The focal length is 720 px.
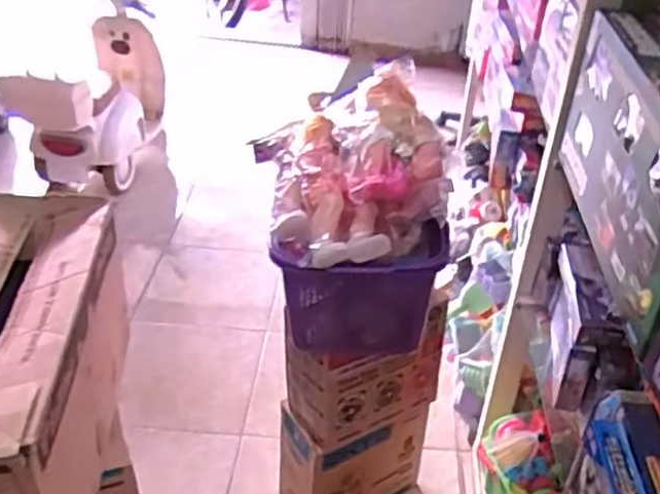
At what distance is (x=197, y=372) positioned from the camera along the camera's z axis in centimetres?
186.6

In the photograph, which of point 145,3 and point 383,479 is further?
point 145,3

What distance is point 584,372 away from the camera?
1076 mm

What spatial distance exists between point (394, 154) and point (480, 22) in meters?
1.384

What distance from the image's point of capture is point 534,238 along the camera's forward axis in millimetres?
1319

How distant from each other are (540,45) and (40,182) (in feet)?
6.162

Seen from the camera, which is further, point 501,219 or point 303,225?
point 501,219

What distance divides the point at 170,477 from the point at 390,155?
1.053 m

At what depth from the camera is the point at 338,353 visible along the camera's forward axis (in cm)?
119.3

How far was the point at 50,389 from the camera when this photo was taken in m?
1.068

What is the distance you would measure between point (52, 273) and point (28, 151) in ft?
4.781

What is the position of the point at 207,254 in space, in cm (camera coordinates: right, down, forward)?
(-45.3, 2.9, 272.5)

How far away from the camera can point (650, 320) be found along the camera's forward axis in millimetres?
764

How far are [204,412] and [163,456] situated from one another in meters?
0.138

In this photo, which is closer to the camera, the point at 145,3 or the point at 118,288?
the point at 118,288

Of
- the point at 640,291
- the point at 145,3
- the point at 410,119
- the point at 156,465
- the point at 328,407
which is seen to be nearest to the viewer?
the point at 640,291

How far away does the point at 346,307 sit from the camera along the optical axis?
3.697 ft

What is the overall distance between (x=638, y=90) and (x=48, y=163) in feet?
7.152

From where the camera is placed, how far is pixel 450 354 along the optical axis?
182.8cm

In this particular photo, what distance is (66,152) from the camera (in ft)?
8.045

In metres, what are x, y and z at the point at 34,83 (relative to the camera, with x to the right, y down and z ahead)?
(-0.853, -0.472, 2.200)

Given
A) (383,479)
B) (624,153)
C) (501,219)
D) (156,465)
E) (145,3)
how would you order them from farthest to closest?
(145,3) > (501,219) > (156,465) > (383,479) > (624,153)

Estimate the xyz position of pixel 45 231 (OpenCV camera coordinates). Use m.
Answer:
(-0.527, -0.027, 1.397)
